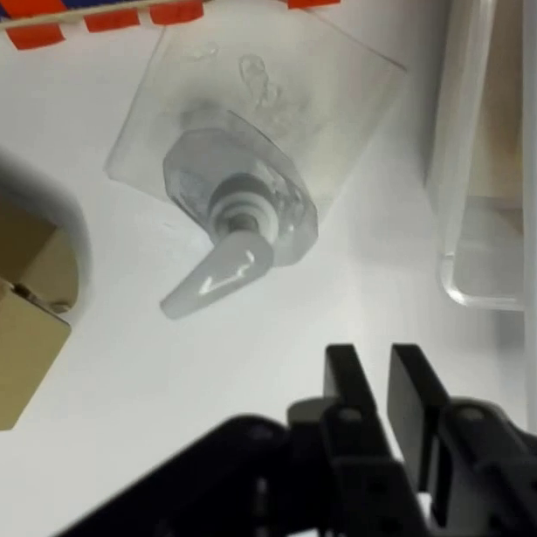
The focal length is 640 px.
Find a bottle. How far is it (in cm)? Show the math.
Position in the image: (236, 186)
Opposite edges: (187, 213), (317, 215)
Size in pixels = √((317 - 187)² + (215 - 213)²) = 130 px
Real size ≈ 5.5 cm
Depth = focal length · real size / size in pixels = 640 · 5.5 / 130 = 27.1 cm
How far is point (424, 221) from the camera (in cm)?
38.7
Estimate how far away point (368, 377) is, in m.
0.433
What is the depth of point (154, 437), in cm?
44.3
